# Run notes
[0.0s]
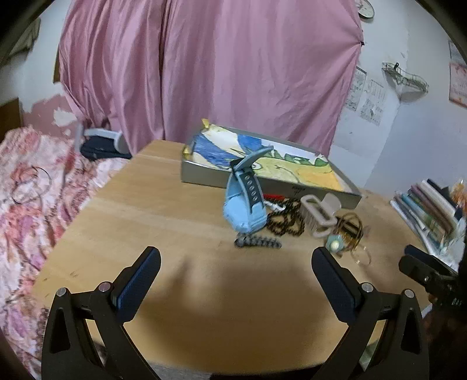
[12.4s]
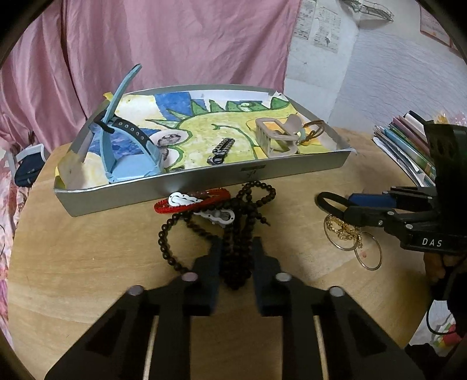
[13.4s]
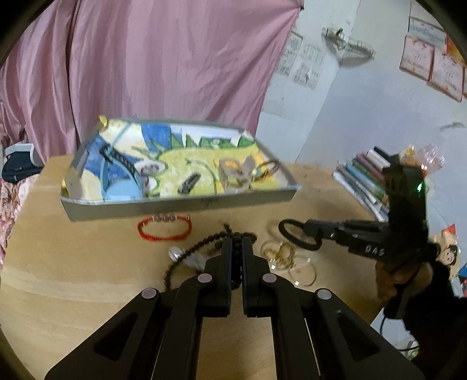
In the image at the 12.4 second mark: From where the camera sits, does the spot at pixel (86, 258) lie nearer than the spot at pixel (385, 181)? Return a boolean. True
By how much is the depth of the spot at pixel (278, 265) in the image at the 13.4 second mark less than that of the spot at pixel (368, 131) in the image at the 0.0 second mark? 655 millimeters
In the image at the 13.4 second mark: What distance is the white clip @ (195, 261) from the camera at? 168 millimeters
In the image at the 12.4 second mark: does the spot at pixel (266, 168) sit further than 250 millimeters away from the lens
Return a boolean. False
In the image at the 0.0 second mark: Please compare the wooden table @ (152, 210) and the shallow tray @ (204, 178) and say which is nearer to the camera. The wooden table
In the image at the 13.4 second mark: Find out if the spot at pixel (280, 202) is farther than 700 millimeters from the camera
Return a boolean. False
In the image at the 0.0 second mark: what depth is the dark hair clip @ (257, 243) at 195 millimeters
